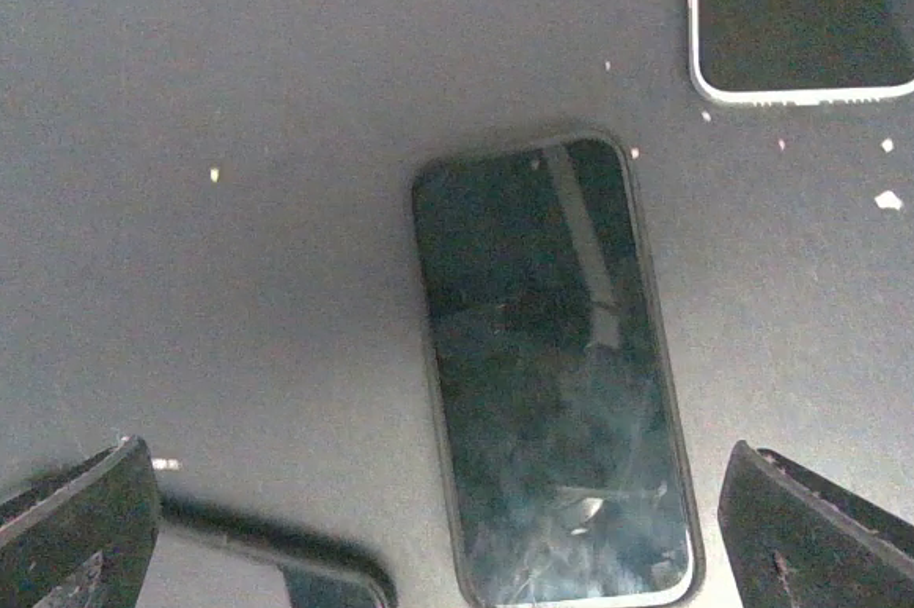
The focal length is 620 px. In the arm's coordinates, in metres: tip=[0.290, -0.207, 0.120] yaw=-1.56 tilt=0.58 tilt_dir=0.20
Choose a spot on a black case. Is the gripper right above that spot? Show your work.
Black case: at (552, 376)
Where the gripper would land: (484, 408)
Offset right in the picture ≈ 0.022 m
Offset up in the picture ≈ 0.011 m
Picture right, in the arm's axes = (cos(yaw), sin(yaw)) = (cos(-1.56), sin(-1.56)) = (0.011, -1.000)
Picture up, in the arm's axes = (-sin(yaw), cos(yaw)) = (1.000, 0.011)
Move = offset right × picture right + offset up × picture up = 0.022 × (0.011, -1.000) + 0.011 × (1.000, 0.011) = (0.011, -0.022) m
Target = tip + move = (0.290, -0.207) + (0.011, -0.022) = (0.301, -0.229) m
Distance to move = √(0.011² + (-0.022)²) = 0.025 m
Lined up (within 0.02 m)? 0.025 ≥ 0.02, so no
